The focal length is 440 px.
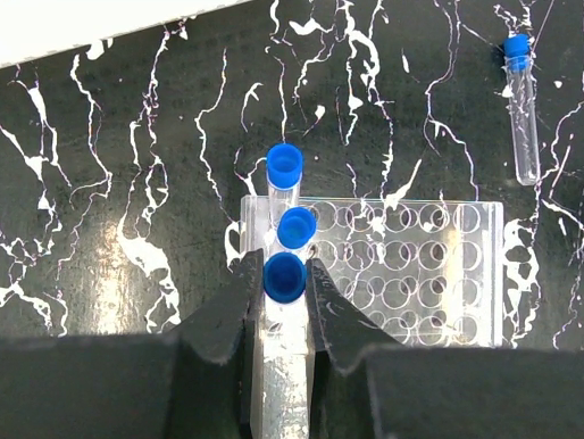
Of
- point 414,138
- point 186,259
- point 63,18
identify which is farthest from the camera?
point 414,138

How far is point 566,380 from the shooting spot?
0.033 metres

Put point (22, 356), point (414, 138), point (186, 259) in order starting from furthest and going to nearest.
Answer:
point (414, 138), point (186, 259), point (22, 356)

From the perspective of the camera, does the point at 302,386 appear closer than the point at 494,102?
Yes

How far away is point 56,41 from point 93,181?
0.109 m

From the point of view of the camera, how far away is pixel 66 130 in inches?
8.79

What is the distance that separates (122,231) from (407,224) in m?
0.156

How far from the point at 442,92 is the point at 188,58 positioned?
147 millimetres

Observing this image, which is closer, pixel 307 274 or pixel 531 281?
pixel 307 274

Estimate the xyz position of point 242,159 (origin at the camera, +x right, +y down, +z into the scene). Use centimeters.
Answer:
(-2.7, -3.2, 23.8)

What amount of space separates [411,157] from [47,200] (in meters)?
0.197

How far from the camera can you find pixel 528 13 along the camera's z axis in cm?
26.9

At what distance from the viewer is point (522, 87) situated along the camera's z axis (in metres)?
0.266

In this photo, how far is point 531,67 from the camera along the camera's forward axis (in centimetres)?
26.9

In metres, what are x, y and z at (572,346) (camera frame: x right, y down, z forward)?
(0.174, 0.079, 0.273)

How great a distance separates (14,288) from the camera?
0.718ft

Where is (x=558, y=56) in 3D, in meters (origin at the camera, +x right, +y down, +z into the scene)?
(0.167, -0.102, 0.272)

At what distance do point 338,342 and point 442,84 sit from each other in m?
0.220

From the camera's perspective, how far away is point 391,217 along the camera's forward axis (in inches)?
9.94

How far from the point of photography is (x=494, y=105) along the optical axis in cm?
26.4

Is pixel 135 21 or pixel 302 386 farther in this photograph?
pixel 302 386

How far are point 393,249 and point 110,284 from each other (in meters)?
0.154

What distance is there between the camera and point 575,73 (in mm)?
274
